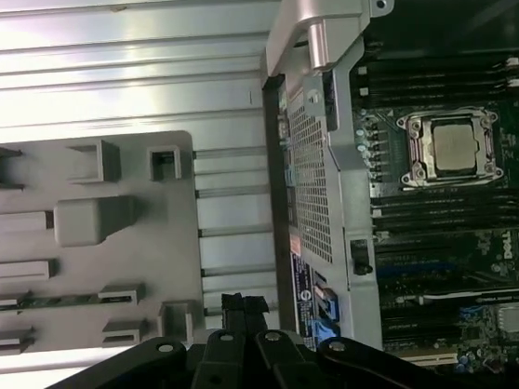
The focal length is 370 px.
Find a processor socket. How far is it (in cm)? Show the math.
Position in the image: (451, 142)
Edges: (409, 150), (493, 145)
Apparent size = sqrt((493 - 409)^2 + (150 - 145)^2) = 84 px
Physical size ≈ 8.4 cm
Depth = focal length * physical size / apparent size = 370 * 8.4 / 84 = 37.0 cm
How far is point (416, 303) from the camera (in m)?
0.297
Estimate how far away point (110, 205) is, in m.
0.274
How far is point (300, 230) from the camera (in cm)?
30.8
